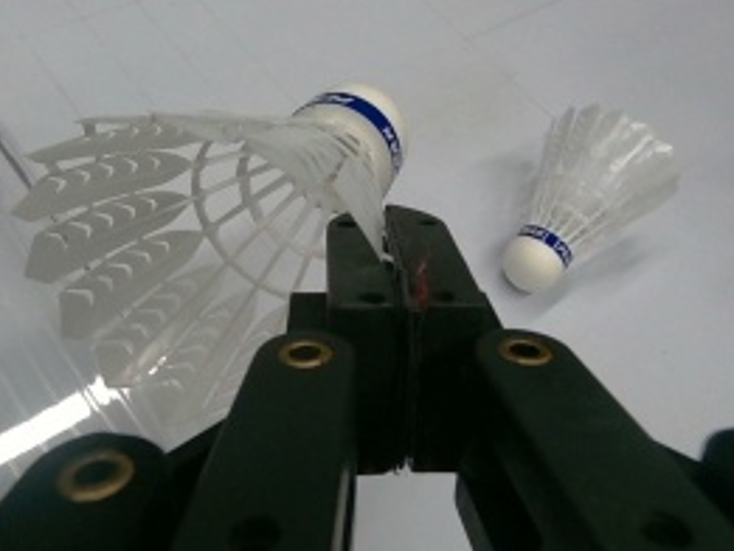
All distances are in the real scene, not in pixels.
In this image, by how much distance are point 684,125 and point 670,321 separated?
0.461 feet

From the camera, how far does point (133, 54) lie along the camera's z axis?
0.967 ft

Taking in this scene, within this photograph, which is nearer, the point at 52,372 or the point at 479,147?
the point at 52,372

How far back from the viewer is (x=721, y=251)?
314mm

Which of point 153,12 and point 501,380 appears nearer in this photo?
point 501,380

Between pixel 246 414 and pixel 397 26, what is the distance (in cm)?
32.5

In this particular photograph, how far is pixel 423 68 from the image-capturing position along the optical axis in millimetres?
336

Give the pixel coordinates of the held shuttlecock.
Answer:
(234,198)

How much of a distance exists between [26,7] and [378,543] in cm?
29.5

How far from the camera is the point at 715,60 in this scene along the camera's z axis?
401mm

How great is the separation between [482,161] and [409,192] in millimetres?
48

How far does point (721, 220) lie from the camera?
326mm

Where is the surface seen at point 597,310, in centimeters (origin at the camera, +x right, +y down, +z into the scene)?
(10.3, 1.6, 27.7)

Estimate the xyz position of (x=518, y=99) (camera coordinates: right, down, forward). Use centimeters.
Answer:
(8.3, -9.6, 34.1)

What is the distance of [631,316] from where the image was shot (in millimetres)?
280

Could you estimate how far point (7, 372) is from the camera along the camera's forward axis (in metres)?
0.205

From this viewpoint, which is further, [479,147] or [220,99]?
[479,147]

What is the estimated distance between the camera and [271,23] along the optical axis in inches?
12.93
